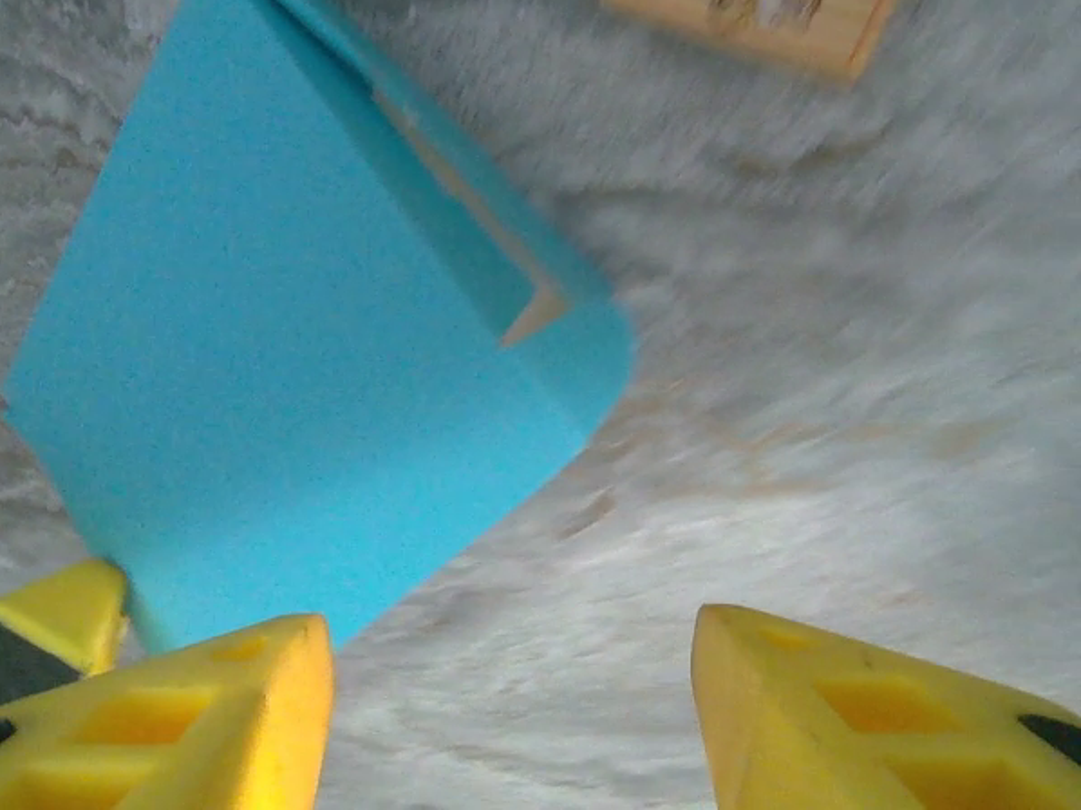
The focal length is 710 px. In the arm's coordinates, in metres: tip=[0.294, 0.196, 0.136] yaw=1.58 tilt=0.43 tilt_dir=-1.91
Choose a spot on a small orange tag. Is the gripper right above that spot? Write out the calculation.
Small orange tag: pixel (801, 4)
Spot straight below the gripper: (675, 383)
Error right in the image: about 0.025 m
Error up in the image: about 0.092 m
Image right, in the arm's axes = (cos(yaw), sin(yaw)) = (cos(1.58), sin(1.58)) = (-0.009, 1.000)
Image up, in the arm's axes = (-sin(yaw), cos(yaw)) = (-1.000, -0.009)
Move = error right * image right + error up * image up = 0.025 * (-0.009, 1.000) + 0.092 * (-1.000, -0.009) = (-0.092, 0.024) m
Target = tip + move = (0.294, 0.196) + (-0.092, 0.024) = (0.202, 0.220) m
Distance to move = sqrt((-0.092)^2 + 0.024^2) = 0.095 m
Lined up (within 0.02 m)? 0.095 >= 0.02, so no
